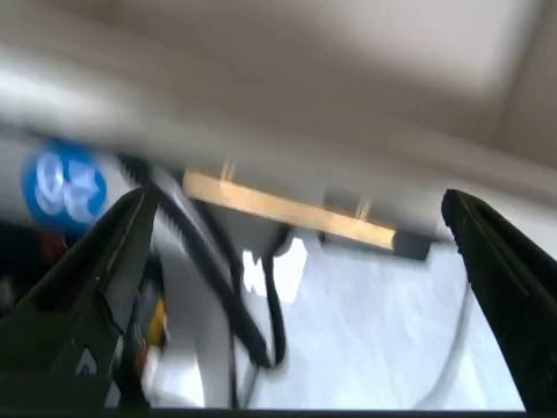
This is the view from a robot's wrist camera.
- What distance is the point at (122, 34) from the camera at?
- 0.294 meters
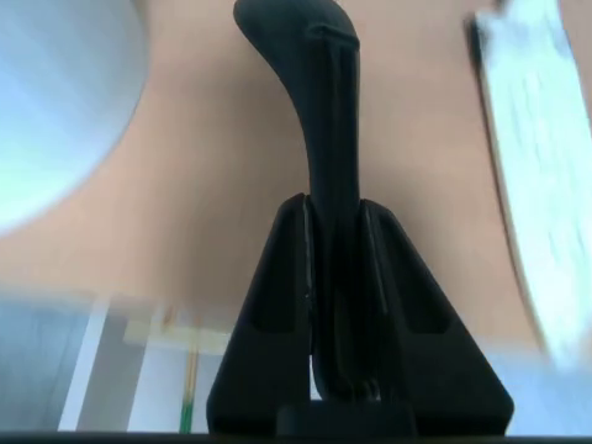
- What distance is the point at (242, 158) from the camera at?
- 0.206 meters
